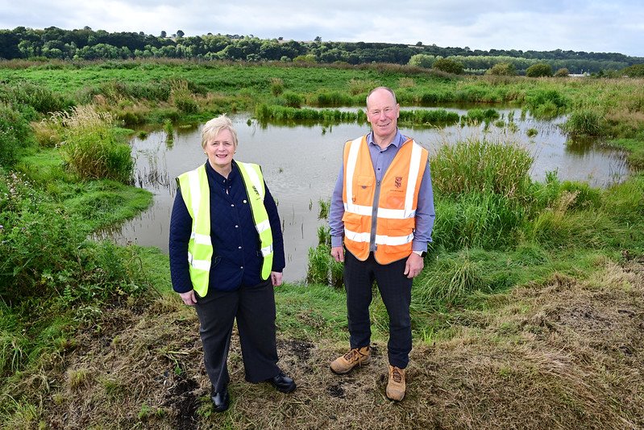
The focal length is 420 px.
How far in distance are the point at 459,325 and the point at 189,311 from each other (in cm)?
259

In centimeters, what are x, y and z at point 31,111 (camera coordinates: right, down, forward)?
(-867, -308, 1238)

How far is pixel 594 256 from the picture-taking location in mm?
5180

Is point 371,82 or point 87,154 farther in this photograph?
point 371,82

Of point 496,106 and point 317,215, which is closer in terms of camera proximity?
point 317,215

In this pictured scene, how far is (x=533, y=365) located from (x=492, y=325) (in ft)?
2.53

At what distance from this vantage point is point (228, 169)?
97.0 inches

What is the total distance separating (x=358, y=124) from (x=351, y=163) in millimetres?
14536

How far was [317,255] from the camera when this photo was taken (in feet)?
18.1

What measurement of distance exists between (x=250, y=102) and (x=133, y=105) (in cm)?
622

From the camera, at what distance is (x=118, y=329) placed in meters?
3.55

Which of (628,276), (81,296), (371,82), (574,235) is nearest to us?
(81,296)

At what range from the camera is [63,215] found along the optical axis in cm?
461

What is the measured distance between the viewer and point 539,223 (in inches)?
231

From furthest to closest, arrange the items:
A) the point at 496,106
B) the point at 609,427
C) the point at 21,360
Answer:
the point at 496,106 > the point at 21,360 > the point at 609,427

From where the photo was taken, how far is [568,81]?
28625mm

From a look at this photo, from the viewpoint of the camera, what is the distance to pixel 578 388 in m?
2.90

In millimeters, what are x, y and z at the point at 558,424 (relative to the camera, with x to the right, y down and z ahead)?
(1516, 1345, 2664)

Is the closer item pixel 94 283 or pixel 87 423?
pixel 87 423

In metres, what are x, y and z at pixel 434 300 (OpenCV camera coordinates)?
(1.26, 0.95, 4.64)

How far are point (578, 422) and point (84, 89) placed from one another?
61.4 ft

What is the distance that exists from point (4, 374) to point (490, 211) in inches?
229

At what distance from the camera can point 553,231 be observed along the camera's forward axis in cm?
594
